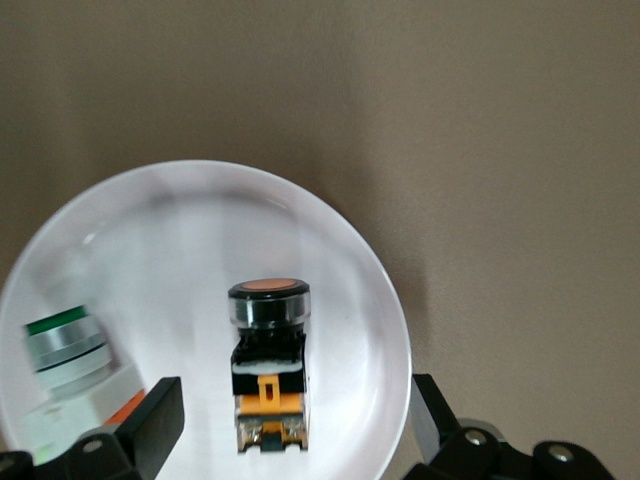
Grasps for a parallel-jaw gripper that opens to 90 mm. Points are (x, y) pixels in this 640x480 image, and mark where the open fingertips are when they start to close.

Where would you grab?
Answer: [[220, 353], [332, 353]]

